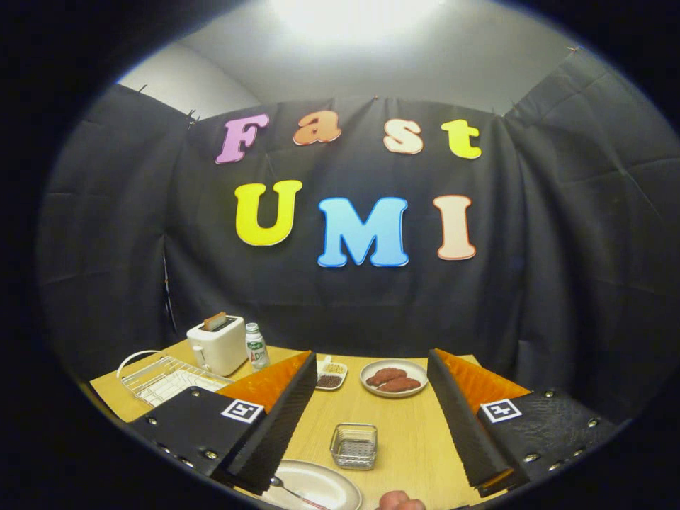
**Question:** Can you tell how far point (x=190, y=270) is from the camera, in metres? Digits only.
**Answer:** 0.939

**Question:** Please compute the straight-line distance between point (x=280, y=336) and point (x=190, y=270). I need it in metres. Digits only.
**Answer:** 0.556

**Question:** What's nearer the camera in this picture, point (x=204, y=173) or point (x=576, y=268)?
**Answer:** point (x=576, y=268)

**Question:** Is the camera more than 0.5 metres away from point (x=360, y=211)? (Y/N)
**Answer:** Y.

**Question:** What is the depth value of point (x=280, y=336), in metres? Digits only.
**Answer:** 0.897

